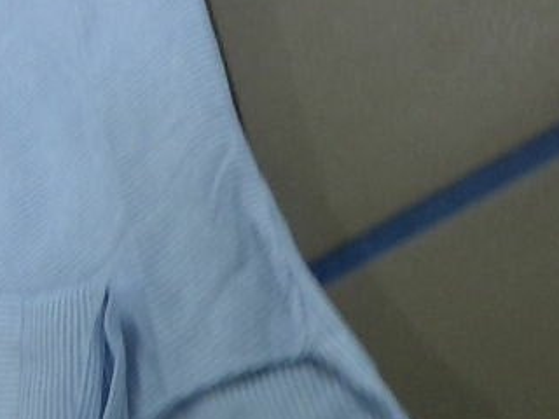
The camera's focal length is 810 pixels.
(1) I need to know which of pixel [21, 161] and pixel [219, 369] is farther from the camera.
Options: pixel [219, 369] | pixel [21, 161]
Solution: pixel [21, 161]
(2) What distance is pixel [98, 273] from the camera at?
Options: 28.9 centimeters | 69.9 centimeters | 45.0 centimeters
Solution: 28.9 centimeters
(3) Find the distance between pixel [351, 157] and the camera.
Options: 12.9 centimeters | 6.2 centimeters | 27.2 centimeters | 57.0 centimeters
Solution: 27.2 centimeters
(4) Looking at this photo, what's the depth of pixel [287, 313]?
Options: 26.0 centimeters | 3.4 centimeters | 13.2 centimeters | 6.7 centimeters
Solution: 26.0 centimeters
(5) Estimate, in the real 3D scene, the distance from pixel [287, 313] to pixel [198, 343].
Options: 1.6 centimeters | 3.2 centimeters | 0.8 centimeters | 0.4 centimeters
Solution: 3.2 centimeters
